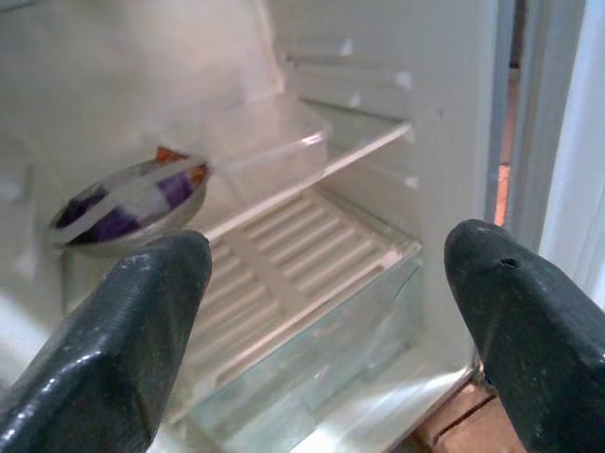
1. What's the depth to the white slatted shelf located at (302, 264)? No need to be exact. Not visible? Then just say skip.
About 508 millimetres.
